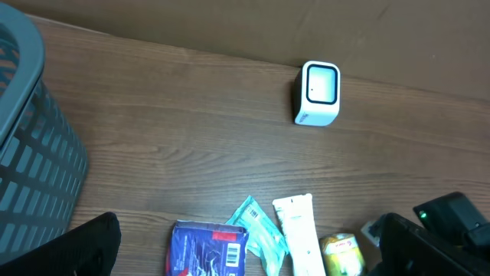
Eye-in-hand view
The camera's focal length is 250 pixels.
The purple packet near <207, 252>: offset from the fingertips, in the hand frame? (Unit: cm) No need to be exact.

6 to the left, then 25 down, then 19 forward

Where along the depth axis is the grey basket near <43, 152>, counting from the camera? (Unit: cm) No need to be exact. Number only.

28

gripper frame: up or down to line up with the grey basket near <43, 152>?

down

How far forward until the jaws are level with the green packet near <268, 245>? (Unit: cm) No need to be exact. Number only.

24

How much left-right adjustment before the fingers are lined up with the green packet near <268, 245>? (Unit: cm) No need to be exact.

4 to the right

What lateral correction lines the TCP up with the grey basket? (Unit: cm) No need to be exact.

23 to the left

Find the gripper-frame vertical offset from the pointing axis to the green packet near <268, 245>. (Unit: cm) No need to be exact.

29 down

